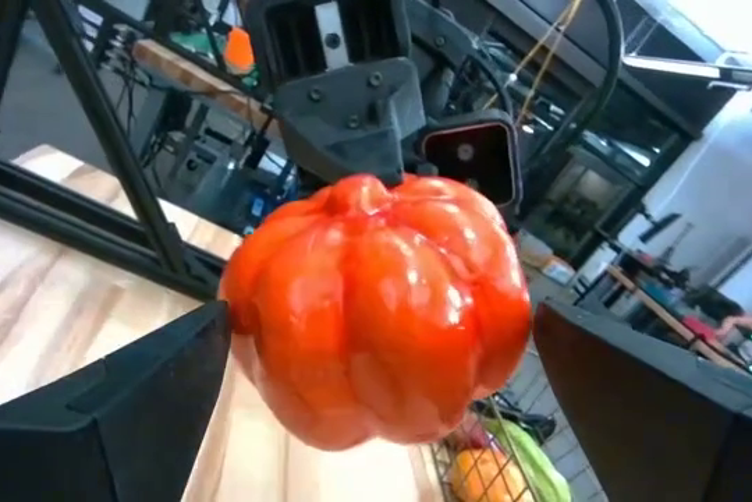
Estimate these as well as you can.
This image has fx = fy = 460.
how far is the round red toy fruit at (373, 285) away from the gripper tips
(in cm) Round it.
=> About 2 cm
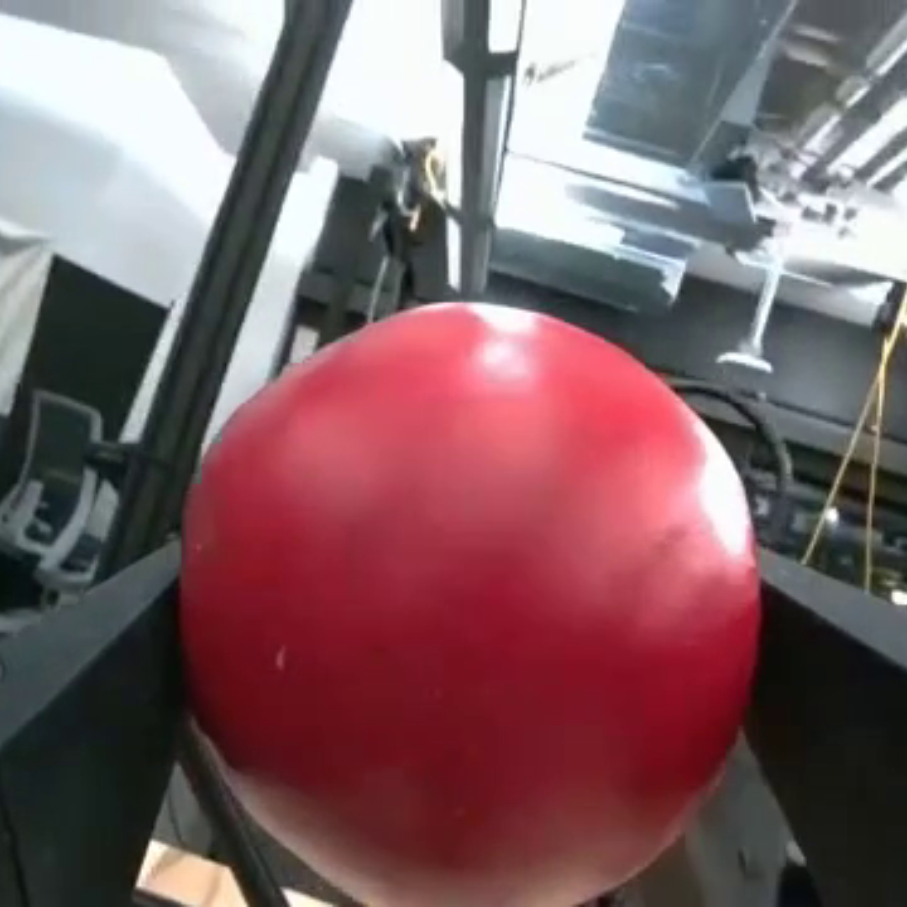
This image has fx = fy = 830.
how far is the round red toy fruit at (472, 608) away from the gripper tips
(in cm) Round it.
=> About 4 cm
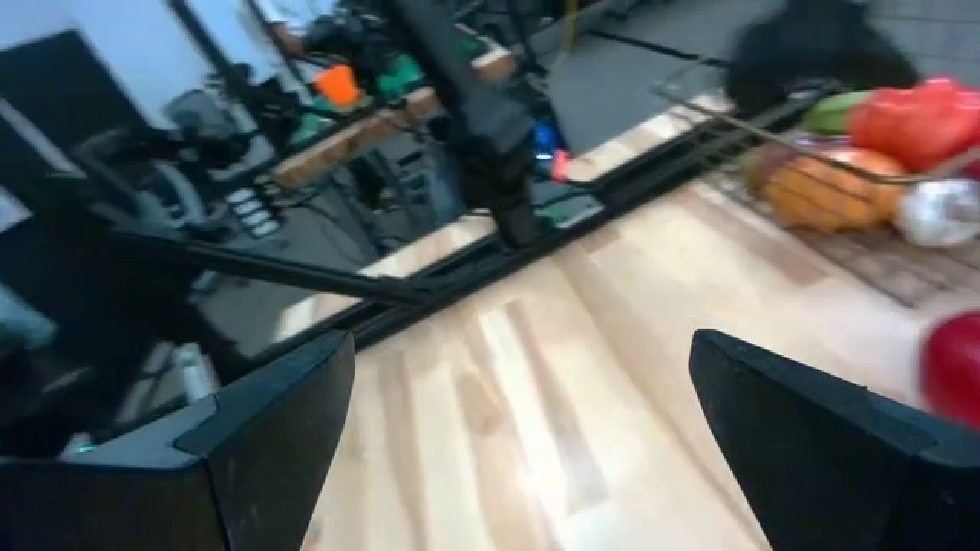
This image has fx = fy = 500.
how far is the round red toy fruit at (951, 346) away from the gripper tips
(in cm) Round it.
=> About 26 cm
